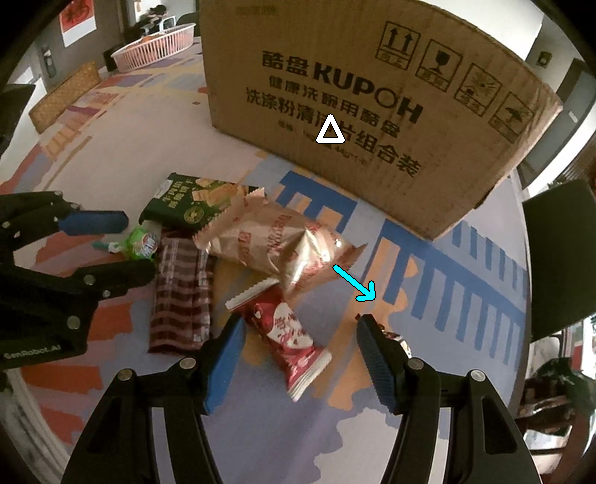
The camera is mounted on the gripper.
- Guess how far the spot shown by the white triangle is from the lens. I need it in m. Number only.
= 0.133
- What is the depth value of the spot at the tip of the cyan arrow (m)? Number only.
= 0.145
